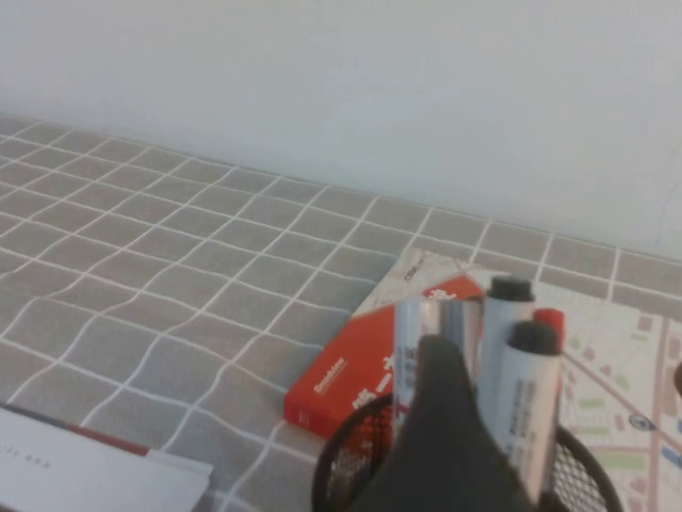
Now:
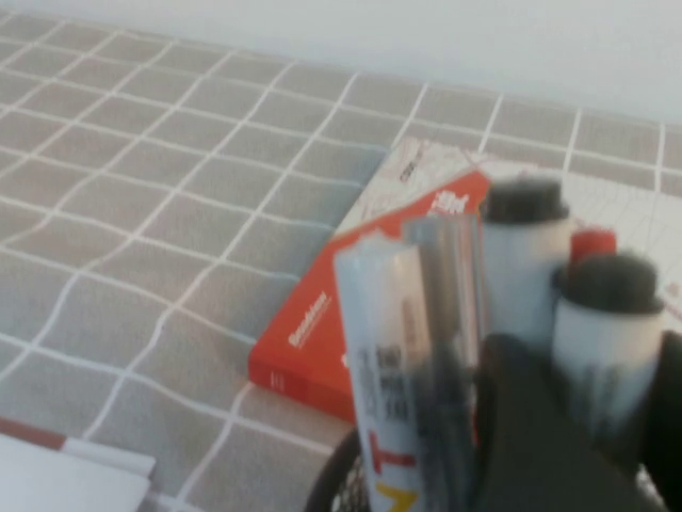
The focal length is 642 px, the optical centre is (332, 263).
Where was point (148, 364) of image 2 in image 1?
[209, 402]
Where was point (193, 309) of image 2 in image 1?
[244, 366]
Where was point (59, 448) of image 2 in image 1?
[144, 455]
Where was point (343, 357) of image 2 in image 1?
[354, 403]
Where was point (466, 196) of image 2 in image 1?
[454, 294]
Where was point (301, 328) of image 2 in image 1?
[323, 381]
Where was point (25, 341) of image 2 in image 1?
[119, 382]
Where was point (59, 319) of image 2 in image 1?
[144, 367]
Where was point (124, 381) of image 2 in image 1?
[191, 413]
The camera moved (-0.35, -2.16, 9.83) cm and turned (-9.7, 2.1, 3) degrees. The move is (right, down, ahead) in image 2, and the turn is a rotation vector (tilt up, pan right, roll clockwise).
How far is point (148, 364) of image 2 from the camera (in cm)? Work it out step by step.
In image 1: (209, 402)
Lens distortion: small
Without the rotation = (209, 402) rotated by (9.7, -2.1, -3) degrees = (192, 299)
Shift in y = 299 - 364 = -65 px
Pixels from centre = 299 - 263 = 36 px
Depth = (focal length · move down - pixels from centre · move ahead) / shift = (642 · (-2.16) - 36 · 9.83) / (-65) = (-1386.72 - 353.88) / (-65) = -1740.6 / (-65) = 26.8 cm
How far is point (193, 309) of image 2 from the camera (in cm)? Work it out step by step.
In image 1: (244, 366)
Lens distortion: small
Without the rotation = (244, 366) rotated by (9.7, -2.1, -3) degrees = (224, 262)
Shift in y = 262 - 309 = -47 px
Pixels from centre = 262 - 263 = -1 px
Depth = (focal length · move down - pixels from centre · move ahead) / shift = (642 · (-2.16) - (-1) · 9.83) / (-47) = (-1386.72 - (-9.83)) / (-47) = -1376.89 / (-47) = 29.3 cm
